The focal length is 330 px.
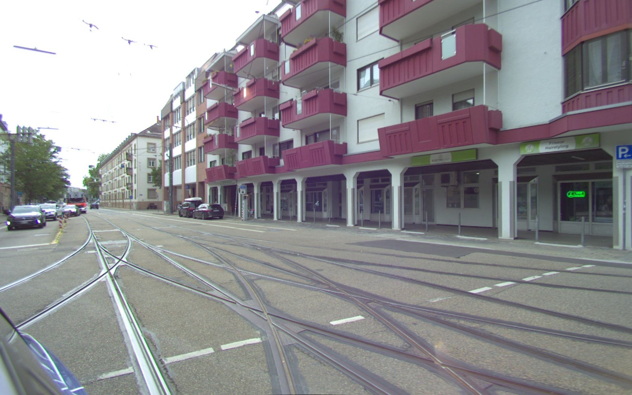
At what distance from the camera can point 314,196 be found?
27.2 meters

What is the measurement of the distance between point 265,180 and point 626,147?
21208mm

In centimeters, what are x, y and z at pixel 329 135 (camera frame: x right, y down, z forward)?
(112, -368, 2050)

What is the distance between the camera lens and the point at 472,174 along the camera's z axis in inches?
816

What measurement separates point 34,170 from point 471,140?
56.5 meters

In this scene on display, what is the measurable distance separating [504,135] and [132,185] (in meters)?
76.6

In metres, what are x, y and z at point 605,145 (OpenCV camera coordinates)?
(8.81, -1.48, 9.84)

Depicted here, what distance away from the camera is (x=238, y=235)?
51.5 ft

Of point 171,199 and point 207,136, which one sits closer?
point 207,136

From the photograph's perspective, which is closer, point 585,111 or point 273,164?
point 585,111

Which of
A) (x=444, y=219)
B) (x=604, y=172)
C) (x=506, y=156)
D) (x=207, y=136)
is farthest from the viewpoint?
(x=207, y=136)

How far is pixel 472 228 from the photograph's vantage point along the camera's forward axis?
16.9 metres

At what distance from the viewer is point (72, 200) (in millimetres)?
49750

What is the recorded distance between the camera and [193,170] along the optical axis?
135 ft

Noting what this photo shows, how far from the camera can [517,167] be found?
11.9 metres

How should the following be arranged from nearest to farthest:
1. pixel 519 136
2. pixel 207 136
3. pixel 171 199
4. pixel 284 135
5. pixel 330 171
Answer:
pixel 519 136 < pixel 330 171 < pixel 284 135 < pixel 207 136 < pixel 171 199

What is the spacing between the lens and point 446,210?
59.5 ft

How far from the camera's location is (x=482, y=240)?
39.8 feet

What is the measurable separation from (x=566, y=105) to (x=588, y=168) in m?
5.29

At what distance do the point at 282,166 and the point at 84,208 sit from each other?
4161 centimetres

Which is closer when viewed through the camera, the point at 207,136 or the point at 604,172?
the point at 604,172

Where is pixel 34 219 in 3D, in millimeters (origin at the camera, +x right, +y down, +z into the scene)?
(-18390, 1468, 21862)

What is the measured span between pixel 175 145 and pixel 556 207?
45815 mm
